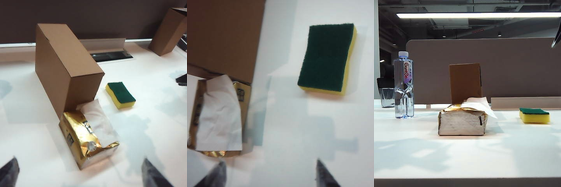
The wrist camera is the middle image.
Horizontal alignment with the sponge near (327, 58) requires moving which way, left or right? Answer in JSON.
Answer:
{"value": "right"}
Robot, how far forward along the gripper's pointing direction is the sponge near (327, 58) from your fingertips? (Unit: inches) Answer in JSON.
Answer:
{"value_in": 7.6}
